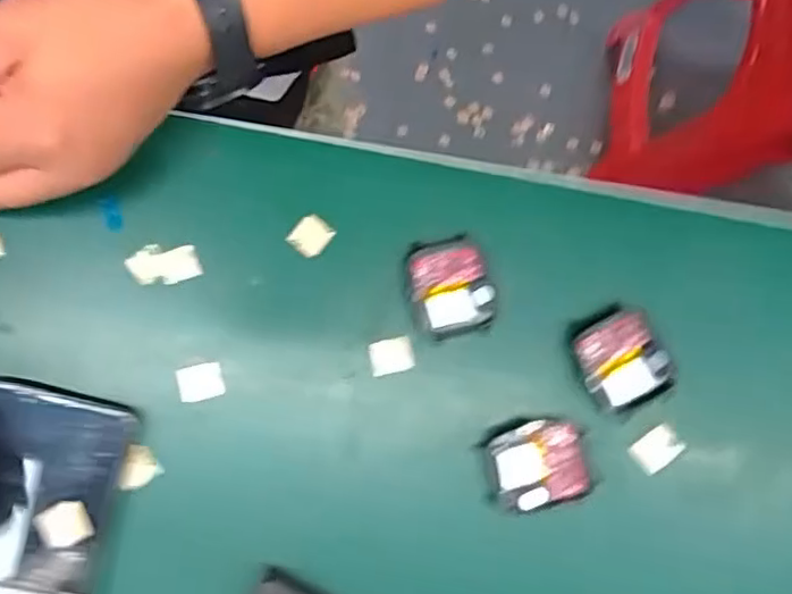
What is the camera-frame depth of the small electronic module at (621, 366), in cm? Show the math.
Edge pixels: (594, 317), (646, 402)
True size parallel to the image plane ≈ 4.6 cm
Size in the image = √((646 − 594)² + (402 − 317)²) = 100 px
Focal length ≈ 680 px
Distance from the camera = focal length × true size / size in the image = 680 × 4.6 / 100 = 31.3 cm
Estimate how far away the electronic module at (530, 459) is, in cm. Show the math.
Edge pixels: (487, 474), (585, 452)
True size parallel to the image plane ≈ 4.6 cm
Size in the image = √((585 − 487)² + (474 − 452)²) = 100 px
Distance from the camera = focal length × true size / size in the image = 680 × 4.6 / 100 = 31.3 cm
